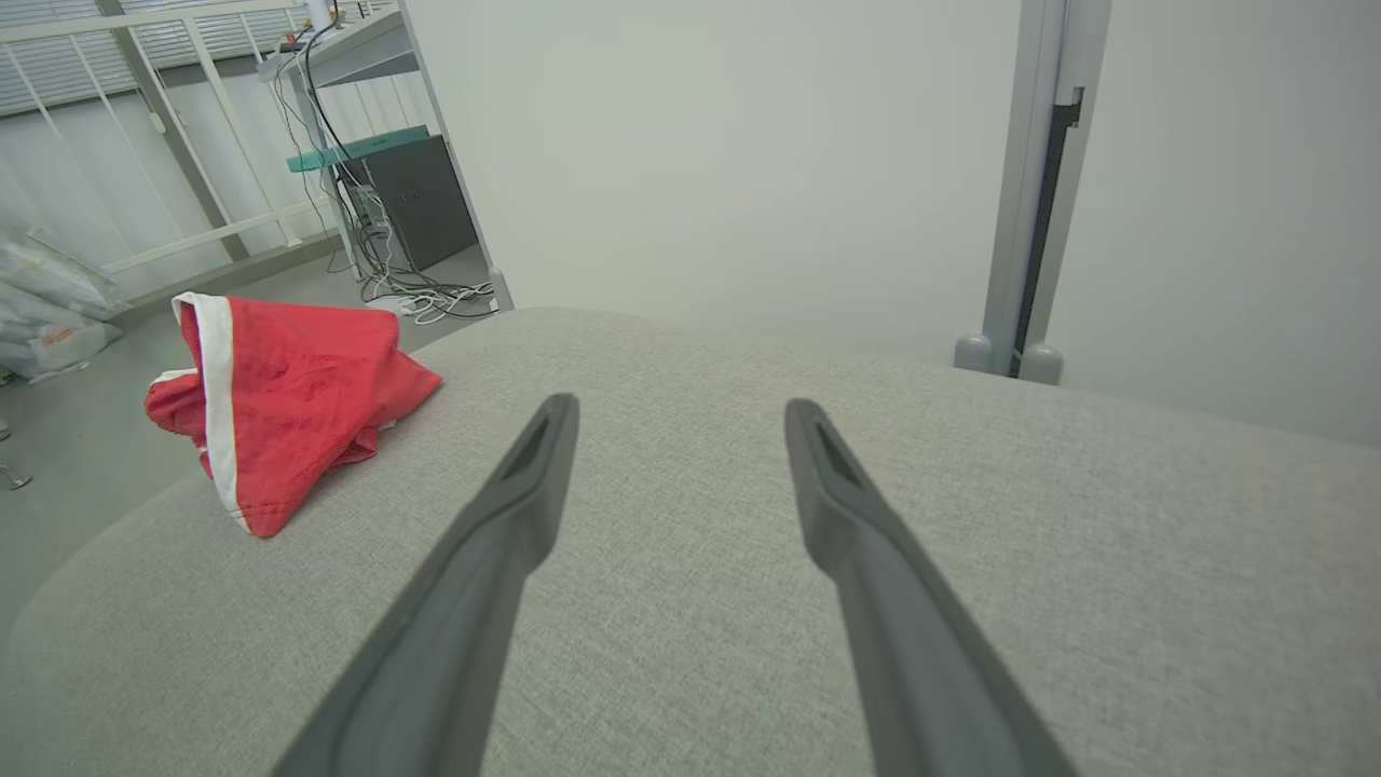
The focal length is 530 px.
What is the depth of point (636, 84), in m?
0.739
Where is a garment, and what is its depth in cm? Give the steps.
Pixel: (286, 404)
Edge pixels: (212, 295), (353, 463)
Size in pixels = sqrt((353 - 212)**2 + (463 - 295)**2) = 219 px
Real size ~ 14.0 cm
Distance from the camera = focal length * real size / size in pixels = 530 * 14.0 / 219 = 33.9 cm
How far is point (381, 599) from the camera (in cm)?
25.4
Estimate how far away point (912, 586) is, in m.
0.067
